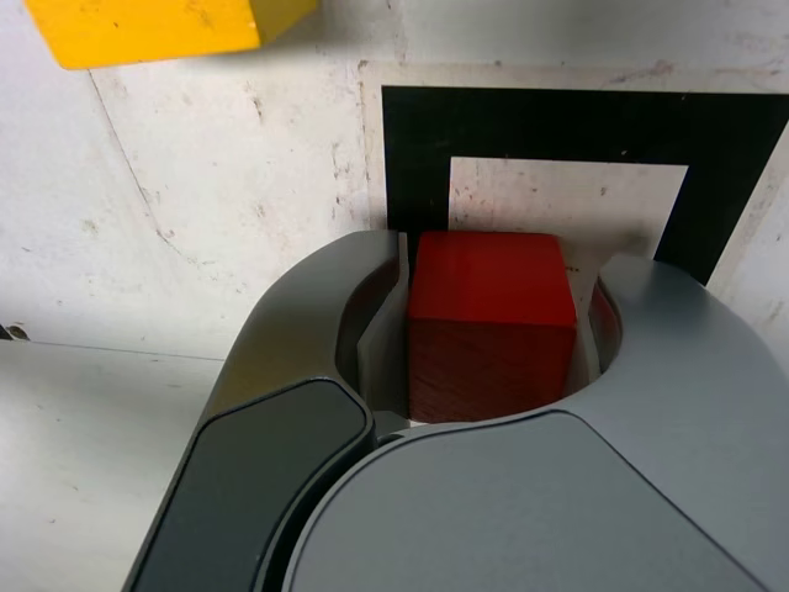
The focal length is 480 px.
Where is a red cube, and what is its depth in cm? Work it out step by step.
Location: (491, 308)
Edges: (408, 327), (575, 327)
Apparent span = 575 - 408 = 167 px
True span ≈ 3.8 cm
Distance = focal length · true span / apparent span = 480 · 3.8 / 167 = 10.9 cm
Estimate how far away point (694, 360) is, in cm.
7.2
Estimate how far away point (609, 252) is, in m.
0.142
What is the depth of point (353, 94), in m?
0.122
